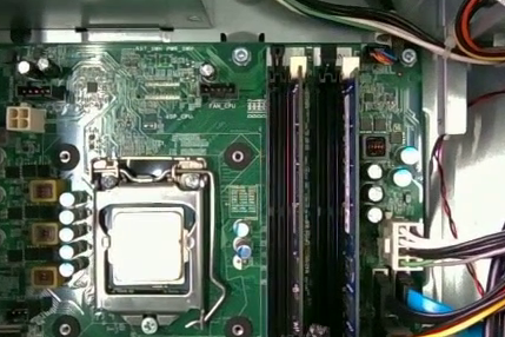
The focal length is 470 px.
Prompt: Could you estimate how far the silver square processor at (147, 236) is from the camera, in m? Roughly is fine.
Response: Roughly 0.20 meters.

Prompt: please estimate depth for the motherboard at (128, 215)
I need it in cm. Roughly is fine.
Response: Roughly 20 centimeters.

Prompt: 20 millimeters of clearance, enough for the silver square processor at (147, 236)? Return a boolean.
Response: False

